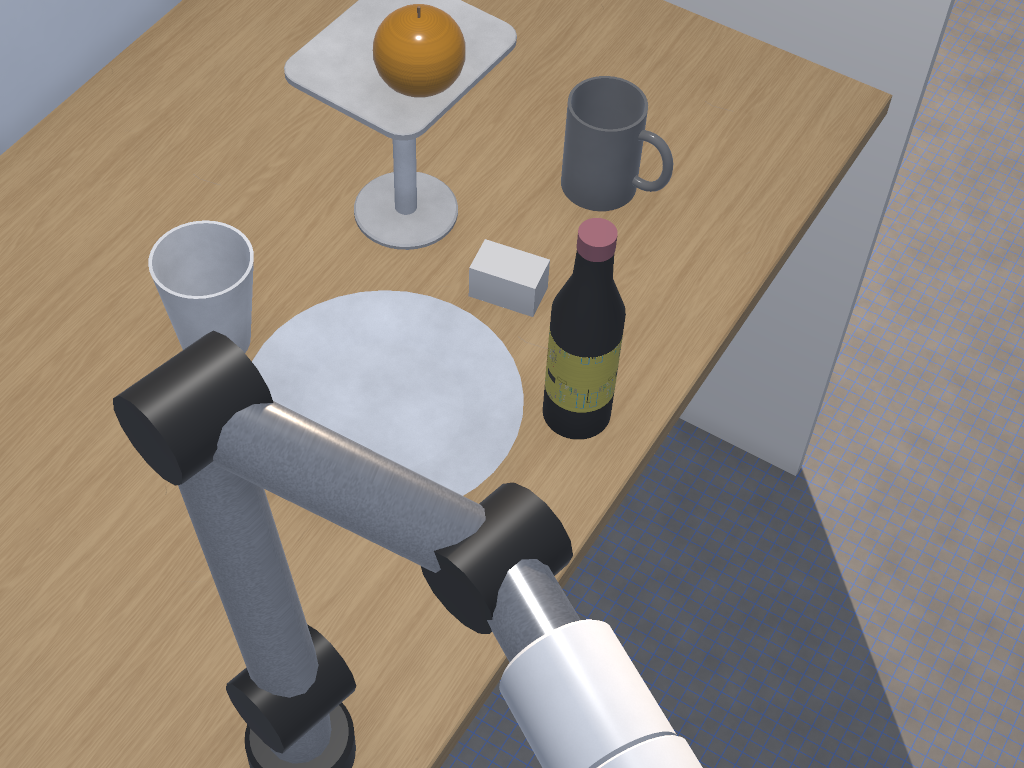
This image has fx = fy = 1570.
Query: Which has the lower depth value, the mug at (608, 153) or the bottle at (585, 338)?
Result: The bottle.
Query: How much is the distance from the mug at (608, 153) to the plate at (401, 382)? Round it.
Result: About 0.3 metres.
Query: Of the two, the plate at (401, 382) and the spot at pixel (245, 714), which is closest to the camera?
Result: The spot at pixel (245, 714).
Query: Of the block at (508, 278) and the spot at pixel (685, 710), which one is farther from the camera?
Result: The spot at pixel (685, 710).
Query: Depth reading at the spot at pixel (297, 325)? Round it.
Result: About 1.4 metres.
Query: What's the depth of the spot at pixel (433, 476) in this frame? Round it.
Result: About 1.3 metres.
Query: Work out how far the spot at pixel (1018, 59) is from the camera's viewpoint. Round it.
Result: About 2.9 metres.
